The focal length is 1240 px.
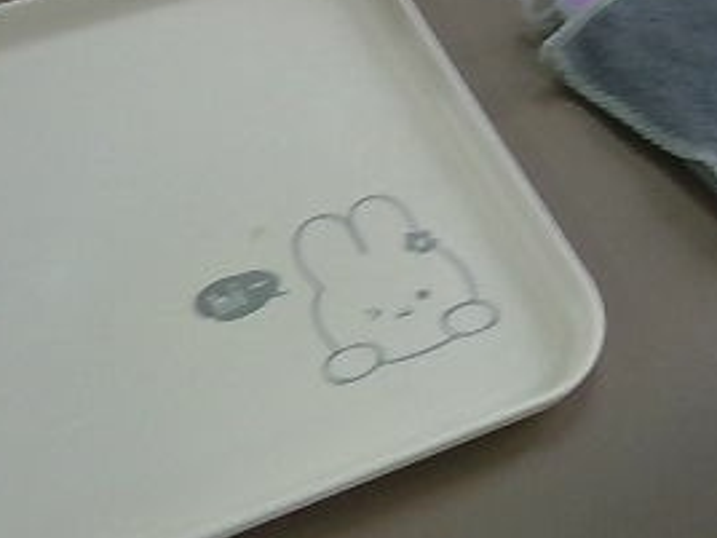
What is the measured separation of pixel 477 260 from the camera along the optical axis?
1.345ft

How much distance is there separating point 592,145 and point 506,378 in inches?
3.97

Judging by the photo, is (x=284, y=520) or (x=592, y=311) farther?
(x=592, y=311)

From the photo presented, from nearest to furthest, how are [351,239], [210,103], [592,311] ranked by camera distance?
[592,311], [351,239], [210,103]

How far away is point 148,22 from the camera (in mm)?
466

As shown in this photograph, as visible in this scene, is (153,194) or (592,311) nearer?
(592,311)

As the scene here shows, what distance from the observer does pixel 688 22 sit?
0.457 metres

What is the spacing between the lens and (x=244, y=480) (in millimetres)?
369

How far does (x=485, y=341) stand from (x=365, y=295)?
0.042m

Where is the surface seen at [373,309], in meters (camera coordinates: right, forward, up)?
(0.005, 0.400, -0.013)

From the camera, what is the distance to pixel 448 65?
17.42 inches

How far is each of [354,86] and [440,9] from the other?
5.2cm

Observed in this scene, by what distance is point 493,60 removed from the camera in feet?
1.507

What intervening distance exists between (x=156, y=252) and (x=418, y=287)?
3.43 inches

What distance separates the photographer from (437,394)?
38.3 cm

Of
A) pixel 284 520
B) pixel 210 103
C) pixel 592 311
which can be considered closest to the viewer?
pixel 284 520

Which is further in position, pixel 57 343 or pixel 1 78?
pixel 1 78

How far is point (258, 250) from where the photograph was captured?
41.3 centimetres

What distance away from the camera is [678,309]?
1.316 ft

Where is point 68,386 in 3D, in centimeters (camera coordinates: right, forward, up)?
(-8.9, 38.7, -3.6)

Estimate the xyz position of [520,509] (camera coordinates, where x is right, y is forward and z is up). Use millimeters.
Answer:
(48, 364, -72)

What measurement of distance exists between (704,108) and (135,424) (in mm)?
225

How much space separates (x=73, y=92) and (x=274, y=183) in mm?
83
